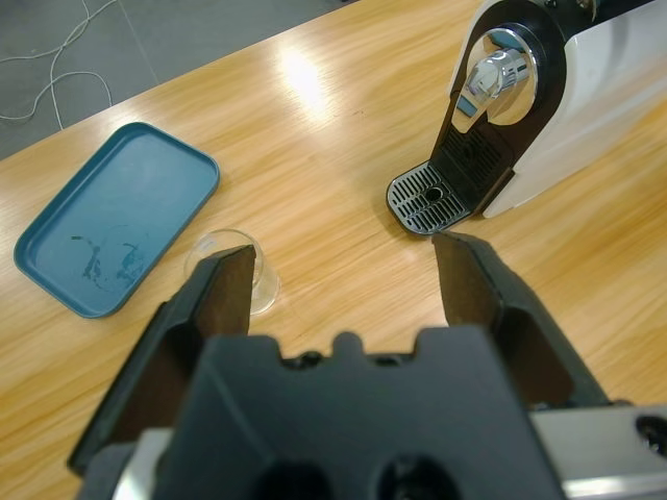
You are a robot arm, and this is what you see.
* **distance camera to the point at (464,160):** 31.5 cm
* **dist the metal drip grate at pixel (433,198) to the blue tray at pixel (114,235):** 38.9 cm
* **lens-to-metal drip grate at pixel (433,198) distance:** 36.0 cm
